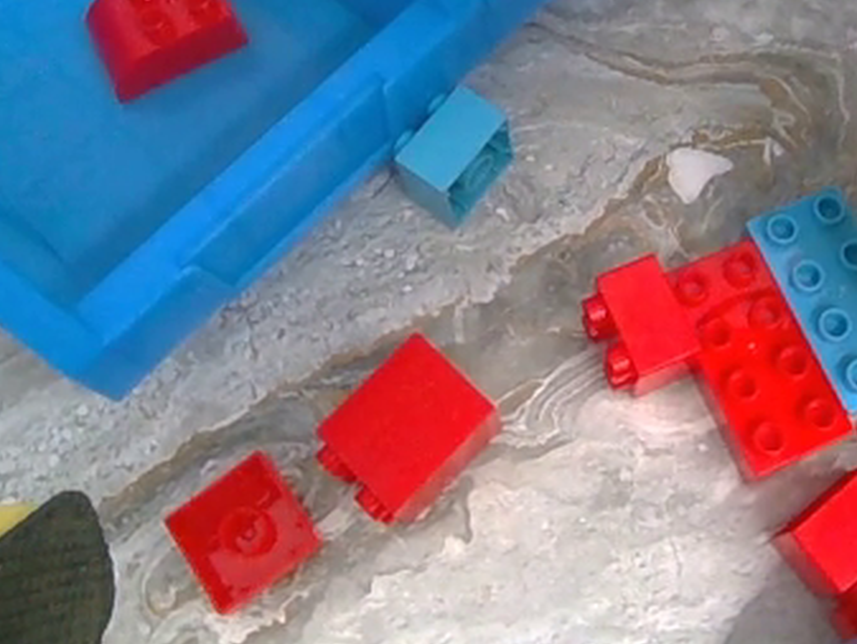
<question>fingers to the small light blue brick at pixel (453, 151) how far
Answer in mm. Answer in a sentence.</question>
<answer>The distance separating the small light blue brick at pixel (453, 151) from the fingertips is 216 mm.</answer>
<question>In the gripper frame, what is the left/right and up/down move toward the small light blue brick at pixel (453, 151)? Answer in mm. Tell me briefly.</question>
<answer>The gripper should go 38 mm left and 48 mm down.</answer>
